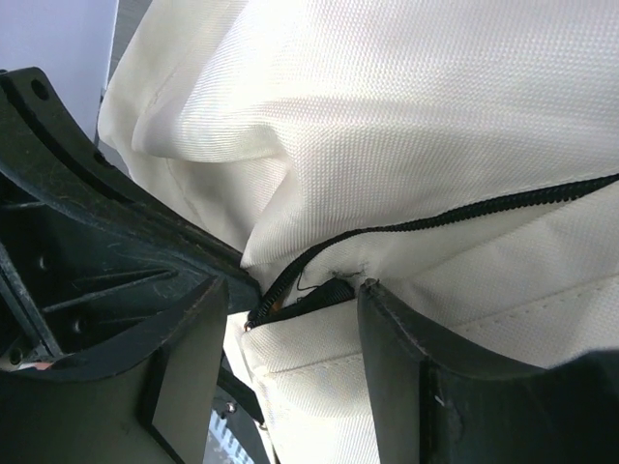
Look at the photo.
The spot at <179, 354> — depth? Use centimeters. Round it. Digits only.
9
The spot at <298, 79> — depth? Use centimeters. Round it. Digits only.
12
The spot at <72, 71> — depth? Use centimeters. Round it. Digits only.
52
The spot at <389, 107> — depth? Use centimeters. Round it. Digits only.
11
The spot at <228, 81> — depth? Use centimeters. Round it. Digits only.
13
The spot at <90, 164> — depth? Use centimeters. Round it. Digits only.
15
